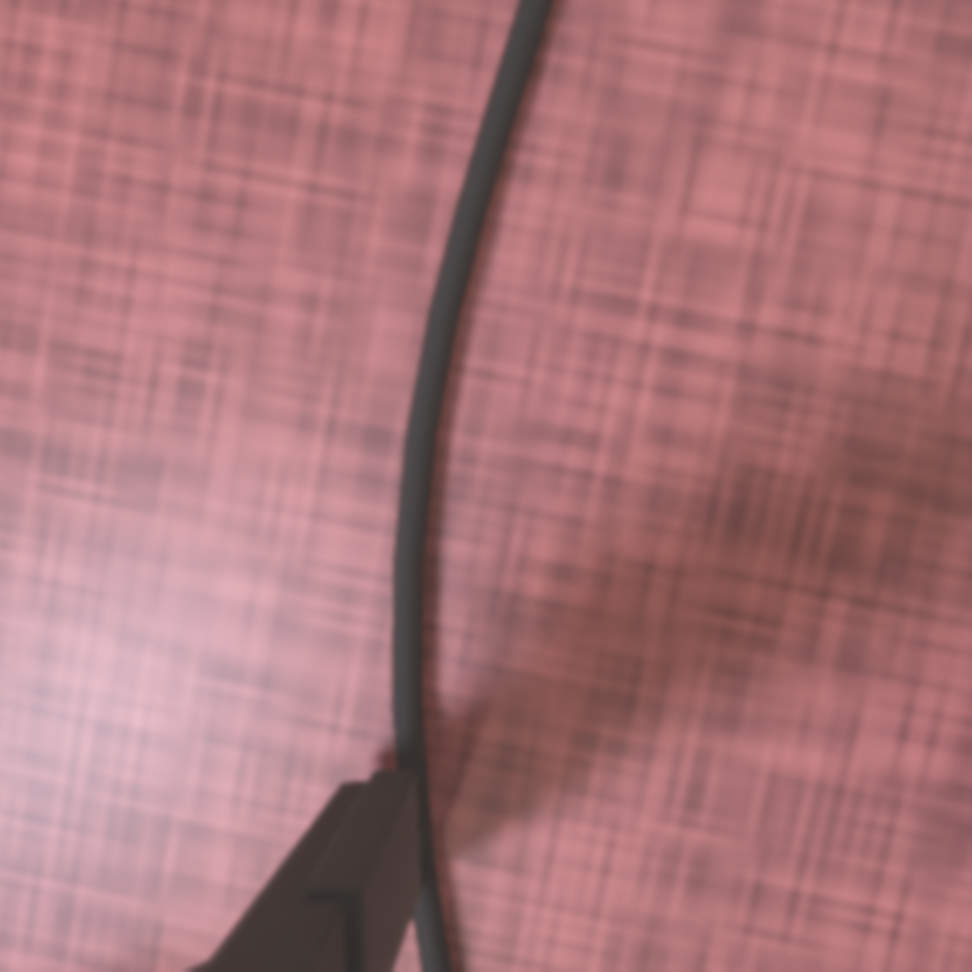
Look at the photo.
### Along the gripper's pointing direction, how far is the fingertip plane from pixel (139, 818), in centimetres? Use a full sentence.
Looking down the gripper's axis, the fingertips are behind pixel (139, 818) by 0.6 centimetres.

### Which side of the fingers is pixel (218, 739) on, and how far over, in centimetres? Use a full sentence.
The off-center distance of pixel (218, 739) from the gripper centerline is 6.4 centimetres to the left.

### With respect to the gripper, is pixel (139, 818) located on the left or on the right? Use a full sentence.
Aligning the TCP with pixel (139, 818) requires a shift to the left.

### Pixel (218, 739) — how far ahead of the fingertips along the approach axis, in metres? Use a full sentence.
Counting only the direction the gripper points, pixel (218, 739) is ahead of the jaw tips by 0.005 metres.

